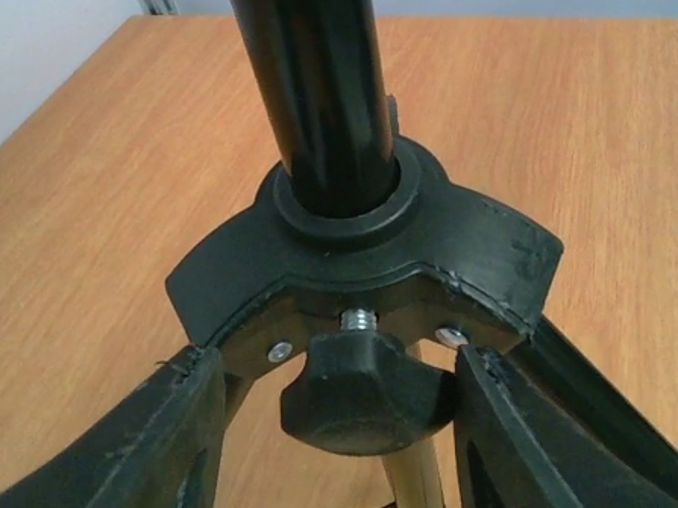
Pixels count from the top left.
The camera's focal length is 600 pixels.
Q1. From the gripper's perspective, how far above or below its aim is the stand near (361, 257)?
A1. Up 0.7 inches

